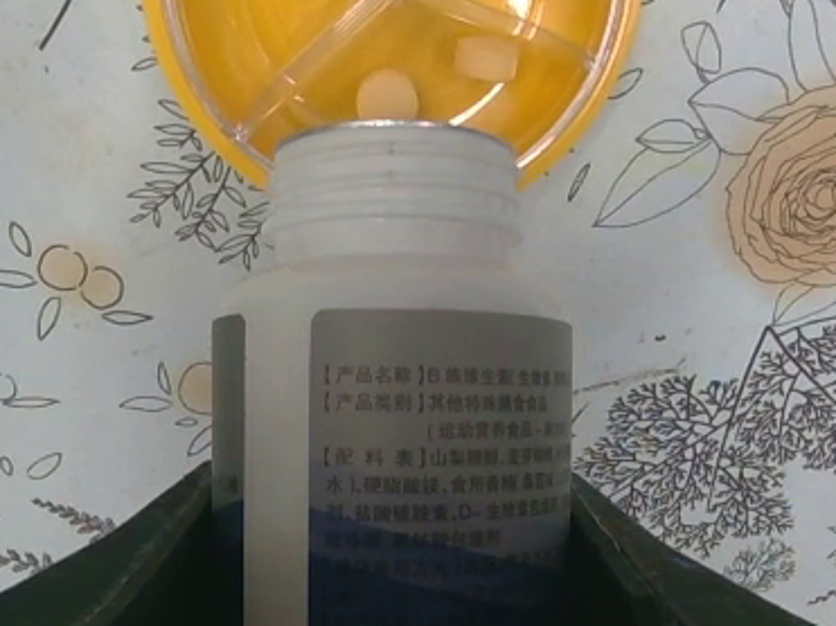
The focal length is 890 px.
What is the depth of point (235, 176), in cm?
16.0
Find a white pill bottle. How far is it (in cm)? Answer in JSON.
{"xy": [390, 370], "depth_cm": 10.2}
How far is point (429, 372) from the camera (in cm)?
10.2
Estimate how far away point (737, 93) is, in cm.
15.7
